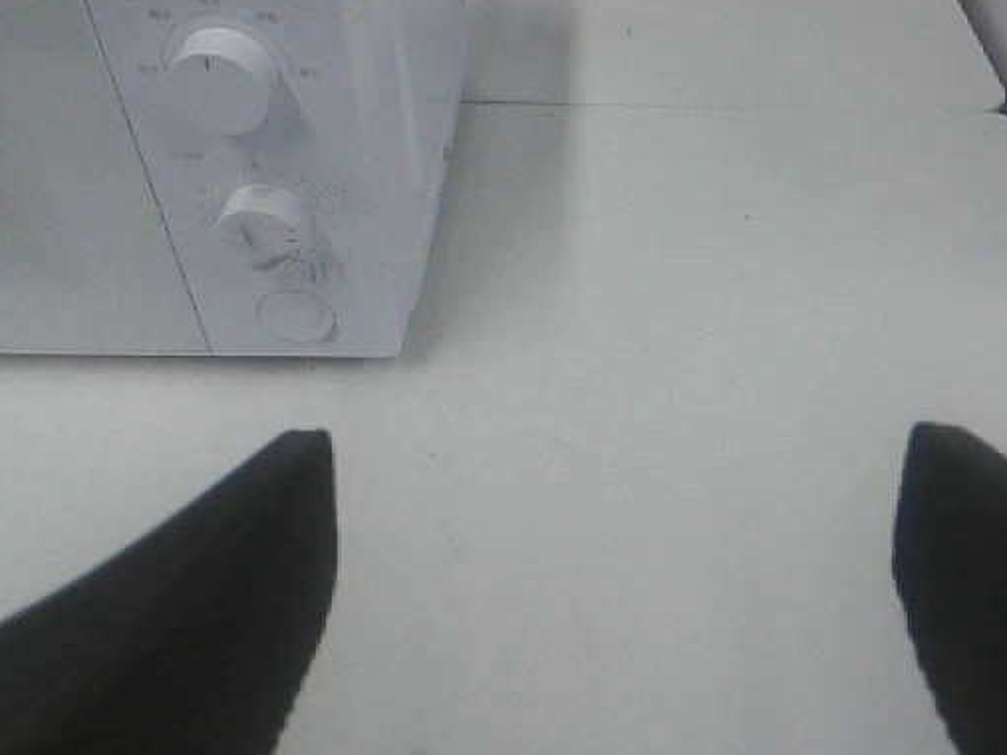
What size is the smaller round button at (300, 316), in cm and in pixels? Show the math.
Physical span ≈ 3.6 cm
Opposite edges: (259, 316), (334, 316)
Apparent span = 334 − 259 = 75 px
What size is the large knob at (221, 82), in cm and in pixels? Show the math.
Physical span ≈ 3.9 cm
Opposite edges: (200, 126), (245, 35)
Apparent span = √((245 − 200)² + (126 − 35)²) = 102 px
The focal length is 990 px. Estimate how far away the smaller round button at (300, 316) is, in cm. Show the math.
Distance = focal length × physical span ÷ apparent span = 990 × 3.6 ÷ 75 = 47.5 cm
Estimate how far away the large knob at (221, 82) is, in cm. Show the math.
Distance = focal length × physical span ÷ apparent span = 990 × 3.9 ÷ 102 = 37.9 cm
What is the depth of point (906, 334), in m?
0.537
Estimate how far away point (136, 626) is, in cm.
7.5
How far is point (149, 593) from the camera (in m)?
0.080
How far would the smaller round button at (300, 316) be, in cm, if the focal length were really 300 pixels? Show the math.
Distance = focal length × physical span ÷ apparent span = 300 × 3.6 ÷ 75 = 14.4 cm
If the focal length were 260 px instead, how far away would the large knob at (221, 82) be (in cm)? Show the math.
Distance = focal length × physical span ÷ apparent span = 260 × 3.9 ÷ 102 = 9.9 cm
